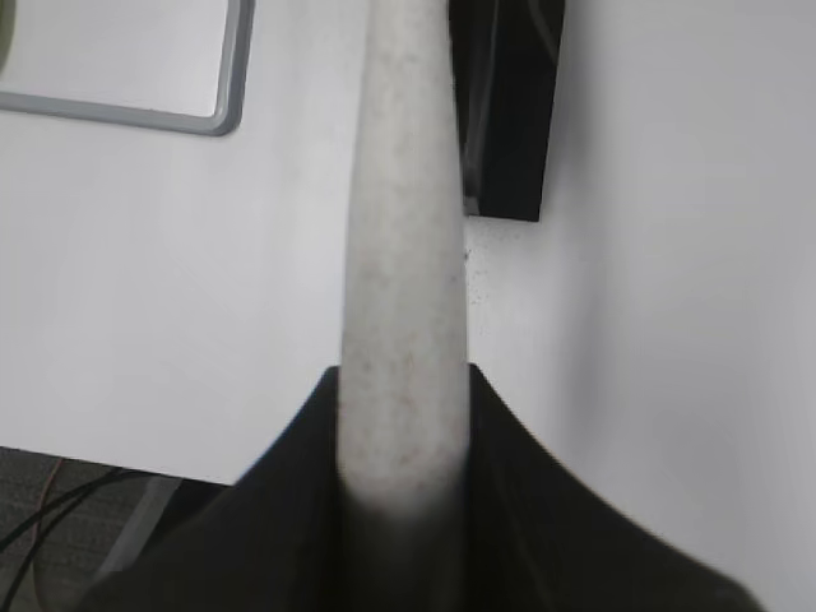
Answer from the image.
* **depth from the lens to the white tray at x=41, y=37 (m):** 0.346
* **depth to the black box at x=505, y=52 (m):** 0.291
